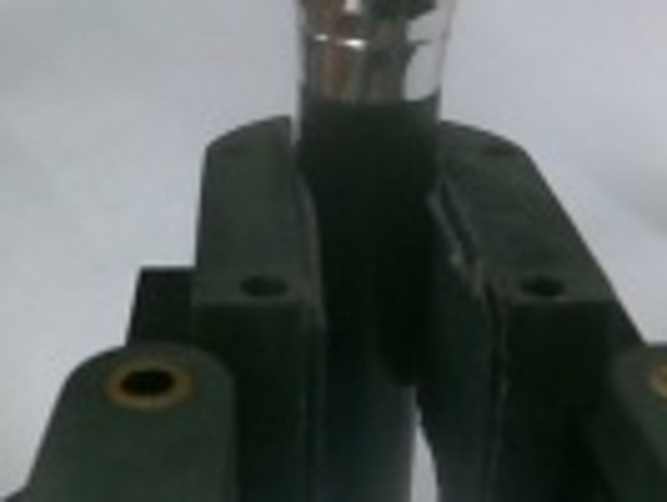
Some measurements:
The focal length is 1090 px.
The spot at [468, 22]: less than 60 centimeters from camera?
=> yes
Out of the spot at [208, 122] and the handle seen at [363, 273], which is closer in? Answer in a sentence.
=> Checking the spot at [208, 122] against the handle seen at [363, 273], the one with less depth is the handle seen at [363, 273].
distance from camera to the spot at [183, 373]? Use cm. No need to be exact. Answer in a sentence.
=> The camera sees the spot at [183, 373] at a depth of 7 centimeters.
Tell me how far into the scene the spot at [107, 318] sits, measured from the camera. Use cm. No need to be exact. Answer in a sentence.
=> From the lens, the spot at [107, 318] is about 27 centimeters away.
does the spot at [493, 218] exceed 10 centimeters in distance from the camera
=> no
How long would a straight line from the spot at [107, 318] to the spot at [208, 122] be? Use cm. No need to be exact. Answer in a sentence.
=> The spot at [107, 318] and the spot at [208, 122] sit about 8 centimeters from each other.
